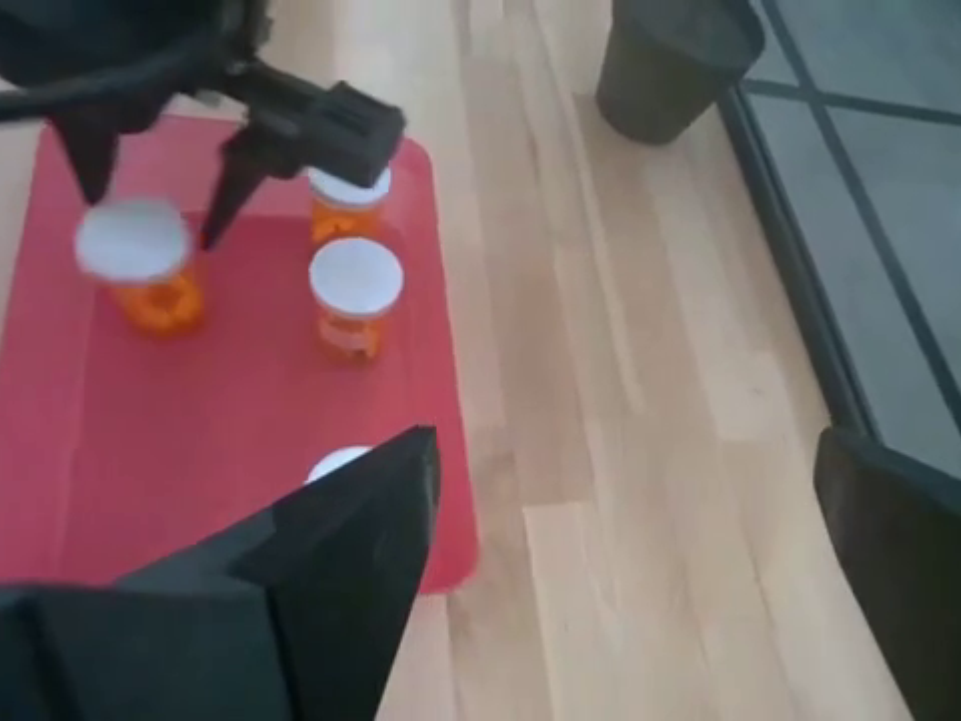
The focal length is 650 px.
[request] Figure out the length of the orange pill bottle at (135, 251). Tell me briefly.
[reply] Around 6.8cm long.
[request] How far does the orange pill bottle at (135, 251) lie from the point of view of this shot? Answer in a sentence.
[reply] I'd estimate 29.3cm.
